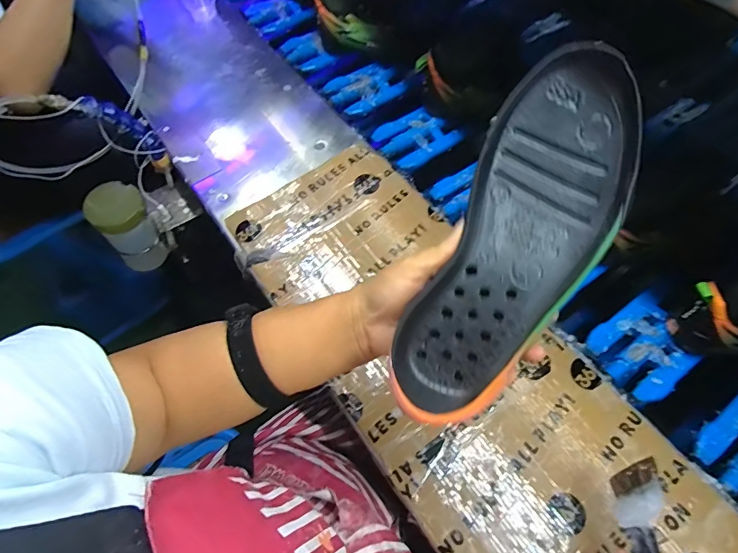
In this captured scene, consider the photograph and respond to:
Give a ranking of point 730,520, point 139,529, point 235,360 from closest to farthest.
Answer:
1. point 139,529
2. point 235,360
3. point 730,520

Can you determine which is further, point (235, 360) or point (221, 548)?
point (235, 360)

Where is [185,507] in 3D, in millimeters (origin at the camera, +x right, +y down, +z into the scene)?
(-98, 123, 235)

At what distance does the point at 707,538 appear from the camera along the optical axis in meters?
0.384

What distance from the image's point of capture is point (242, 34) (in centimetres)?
77.1

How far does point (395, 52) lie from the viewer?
2.439 feet

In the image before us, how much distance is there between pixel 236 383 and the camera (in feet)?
1.133

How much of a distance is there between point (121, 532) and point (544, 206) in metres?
0.296

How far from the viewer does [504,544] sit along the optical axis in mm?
388

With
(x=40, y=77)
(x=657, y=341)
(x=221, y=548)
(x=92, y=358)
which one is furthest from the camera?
(x=40, y=77)

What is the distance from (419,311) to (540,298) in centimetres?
8.0

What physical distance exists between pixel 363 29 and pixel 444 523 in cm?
71.5

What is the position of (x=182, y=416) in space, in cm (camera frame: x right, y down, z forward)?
(-13.7, 10.4, 32.6)

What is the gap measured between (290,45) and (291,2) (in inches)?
5.14

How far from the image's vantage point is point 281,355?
330 millimetres

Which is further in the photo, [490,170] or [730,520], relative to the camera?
[730,520]

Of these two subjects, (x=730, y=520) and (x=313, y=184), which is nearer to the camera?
(x=730, y=520)

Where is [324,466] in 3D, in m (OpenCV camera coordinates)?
(-0.046, 0.197, 0.457)

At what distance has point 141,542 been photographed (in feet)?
0.654

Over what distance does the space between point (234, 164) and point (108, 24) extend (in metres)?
0.492

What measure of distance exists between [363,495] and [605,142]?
367mm

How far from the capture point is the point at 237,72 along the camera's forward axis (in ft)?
2.340

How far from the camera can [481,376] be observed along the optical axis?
29.4 cm
